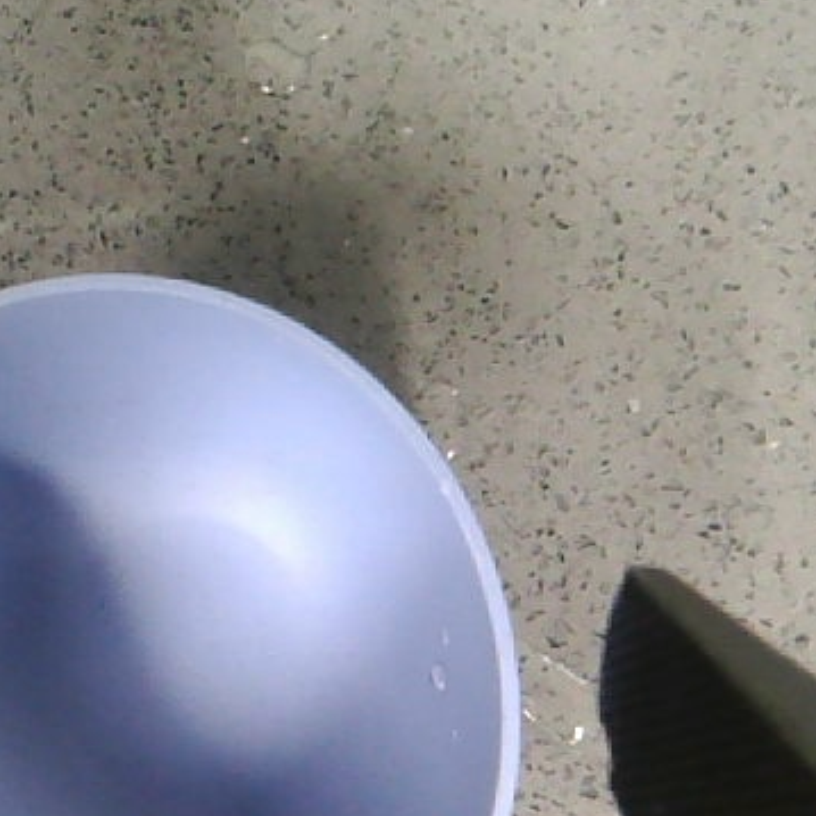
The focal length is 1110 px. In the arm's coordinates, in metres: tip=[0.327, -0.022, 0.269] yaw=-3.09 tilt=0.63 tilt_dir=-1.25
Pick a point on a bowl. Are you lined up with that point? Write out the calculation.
Bowl: at (219, 562)
Where the gripper would land if lowered vertically: (402, 645)
Error right in the image: about -0.044 m
Error up in the image: about 0.019 m
Image right, in the arm's axes = (cos(yaw), sin(yaw)) = (cos(-3.09), sin(-3.09)) = (-0.999, -0.052)
Image up, in the arm's axes = (-sin(yaw), cos(yaw)) = (0.052, -0.999)
Move = error right * image right + error up * image up = -0.044 * (-0.999, -0.052) + 0.019 * (0.052, -0.999) = (0.045, -0.017) m
Target = tip + move = (0.327, -0.022) + (0.045, -0.017) = (0.372, -0.039) m
Distance to move = sqrt(0.045^2 + (-0.017)^2) = 0.048 m
Lined up (within 0.02 m)? 0.048 >= 0.02, so no
